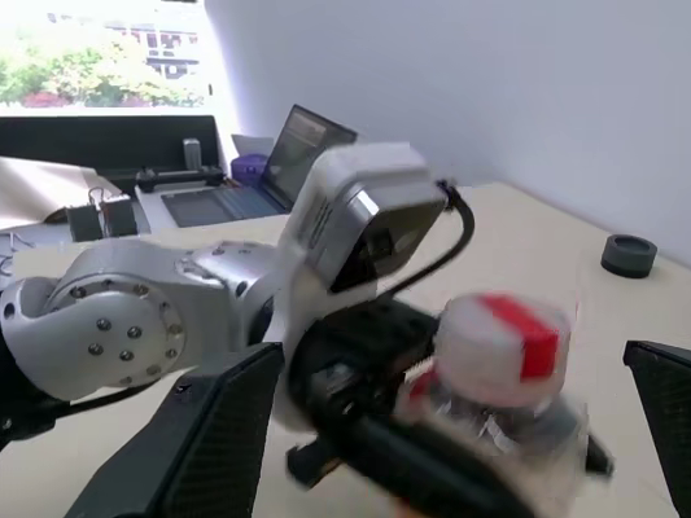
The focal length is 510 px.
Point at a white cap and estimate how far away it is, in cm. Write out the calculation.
Pixel: (501, 342)
Edge pixels: (436, 341), (565, 358)
Span in pixels = sqrt((565 - 436)^2 + (358 - 341)^2) = 130 px
True span ≈ 3.8 cm
Depth = focal length * true span / span in pixels = 510 * 3.8 / 130 = 14.9 cm
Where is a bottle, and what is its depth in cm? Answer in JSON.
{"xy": [491, 394], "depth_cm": 14.6}
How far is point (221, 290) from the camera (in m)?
0.222
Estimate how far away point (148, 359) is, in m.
0.221
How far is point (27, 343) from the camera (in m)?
0.201
